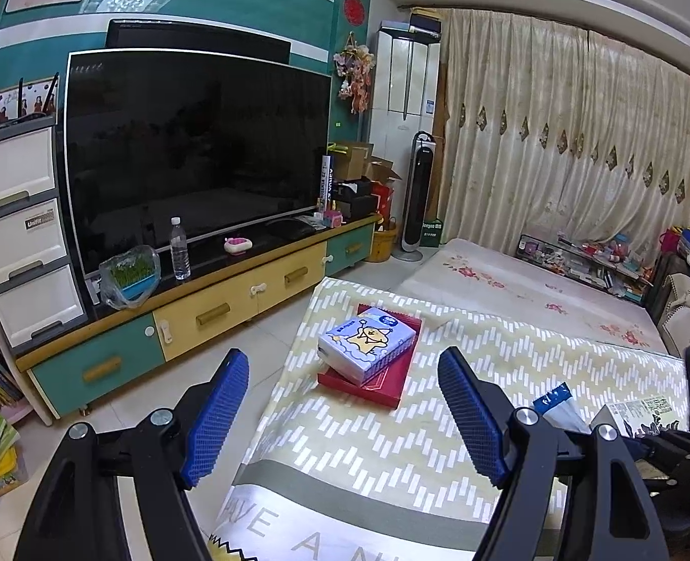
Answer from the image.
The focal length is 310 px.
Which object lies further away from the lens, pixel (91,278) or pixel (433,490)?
pixel (91,278)
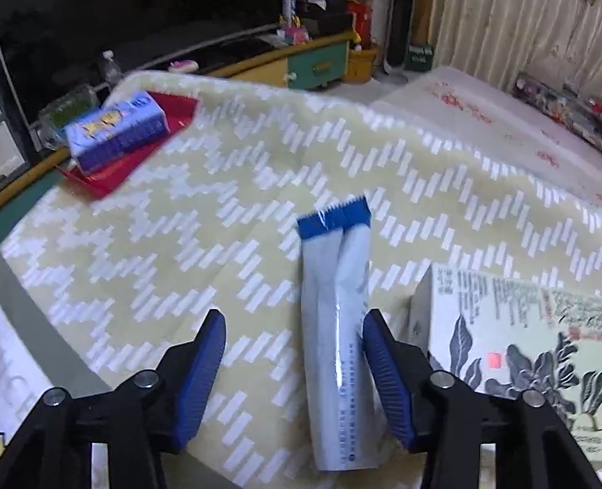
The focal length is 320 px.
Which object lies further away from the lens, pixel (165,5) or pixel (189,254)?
pixel (165,5)
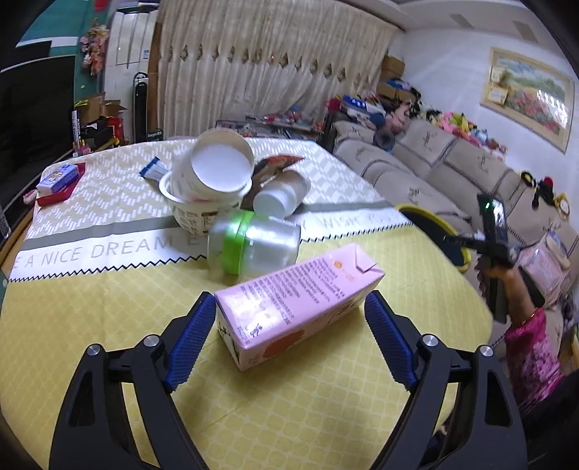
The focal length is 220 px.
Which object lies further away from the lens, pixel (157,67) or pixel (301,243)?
pixel (157,67)
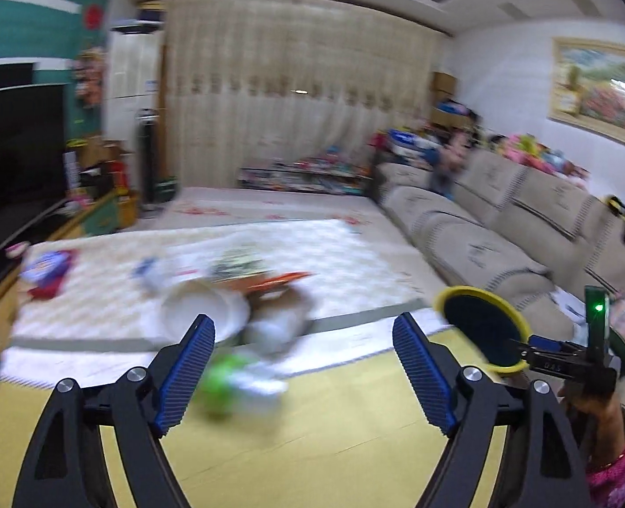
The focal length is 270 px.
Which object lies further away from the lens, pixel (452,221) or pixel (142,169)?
pixel (142,169)
